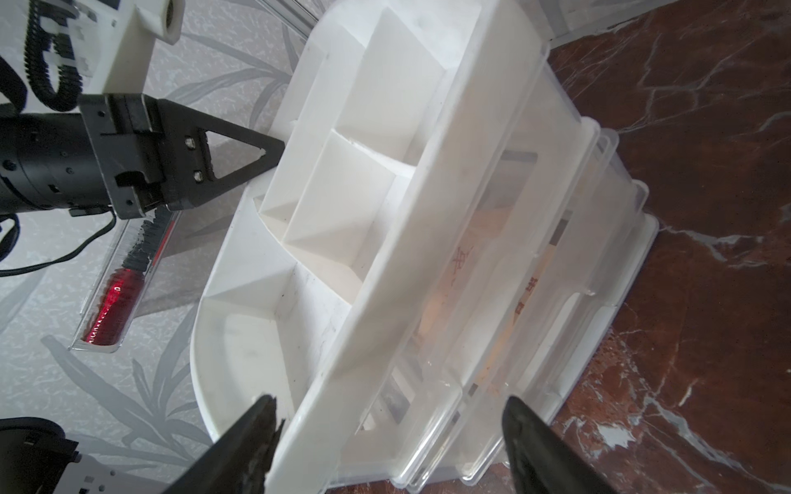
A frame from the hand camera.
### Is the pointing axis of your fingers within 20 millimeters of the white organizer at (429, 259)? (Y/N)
N

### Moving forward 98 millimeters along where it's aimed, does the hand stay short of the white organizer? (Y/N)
N

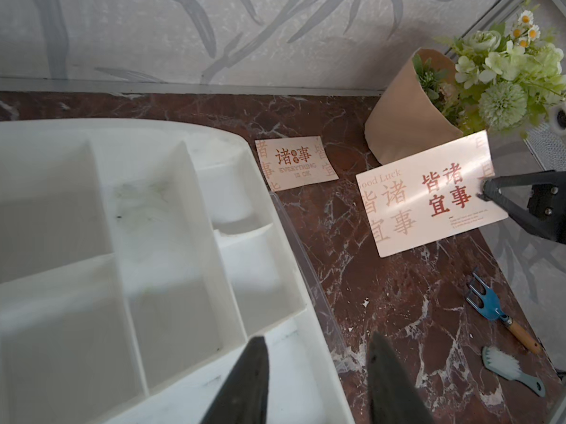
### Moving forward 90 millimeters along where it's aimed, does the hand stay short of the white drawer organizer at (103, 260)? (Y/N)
N

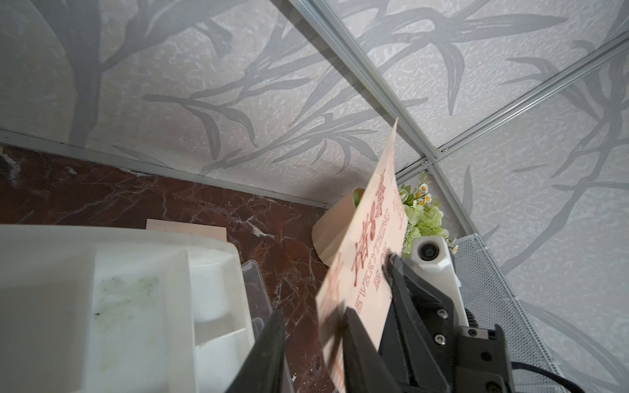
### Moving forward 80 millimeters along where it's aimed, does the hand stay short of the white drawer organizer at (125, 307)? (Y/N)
N

